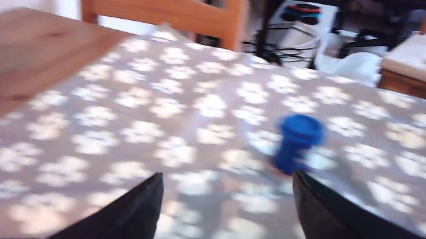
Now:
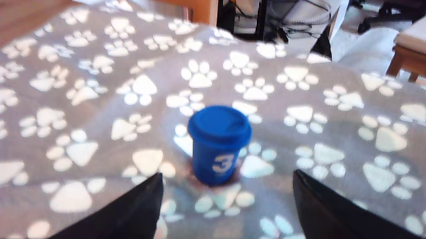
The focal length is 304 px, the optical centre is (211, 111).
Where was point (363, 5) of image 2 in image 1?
[340, 31]
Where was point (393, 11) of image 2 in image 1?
[370, 37]
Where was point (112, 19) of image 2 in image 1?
[164, 48]
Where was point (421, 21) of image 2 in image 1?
[401, 46]
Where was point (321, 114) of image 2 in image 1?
[357, 122]
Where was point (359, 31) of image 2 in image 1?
[340, 55]
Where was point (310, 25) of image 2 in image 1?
[300, 50]
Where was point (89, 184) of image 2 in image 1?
[204, 174]
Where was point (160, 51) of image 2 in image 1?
[215, 74]
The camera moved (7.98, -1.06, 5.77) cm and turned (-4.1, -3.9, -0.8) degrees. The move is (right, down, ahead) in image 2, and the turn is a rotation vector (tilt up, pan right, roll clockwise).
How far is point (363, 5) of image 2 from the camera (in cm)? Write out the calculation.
Same point in image 1: (340, 31)
Lens distortion: small
With the camera's turn undone = (340, 31) rotated by (4.1, 3.9, 0.8) degrees = (370, 6)
Parallax in x = 370 - 363 = 7 px, too small to triangulate
Depth by eye ≈ 202.7 cm
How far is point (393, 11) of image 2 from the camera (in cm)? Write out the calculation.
Same point in image 1: (370, 37)
Lens distortion: small
With the camera's turn undone = (370, 37) rotated by (4.1, 3.9, 0.8) degrees = (402, 13)
Parallax in x = 402 - 393 = 9 px, too small to triangulate
Depth by eye ≈ 187.8 cm
